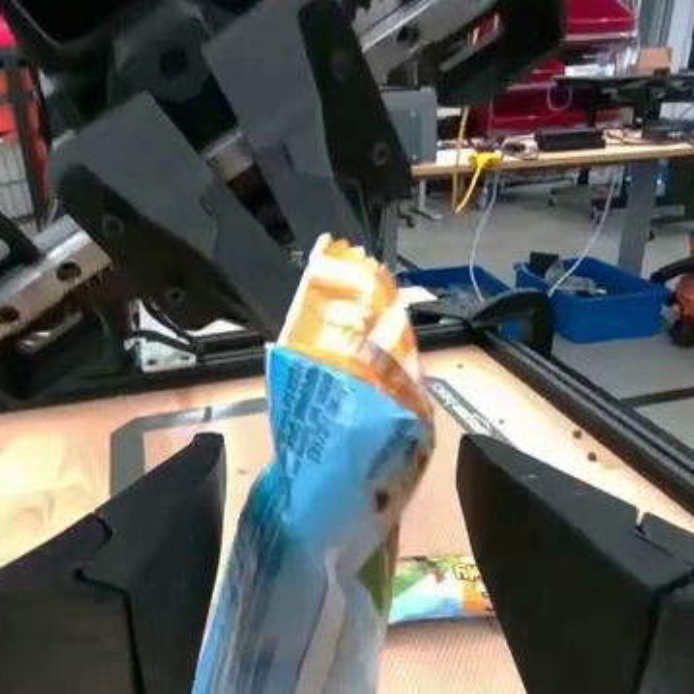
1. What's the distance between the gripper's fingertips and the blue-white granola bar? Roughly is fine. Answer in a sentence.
It measures 0.03 metres.
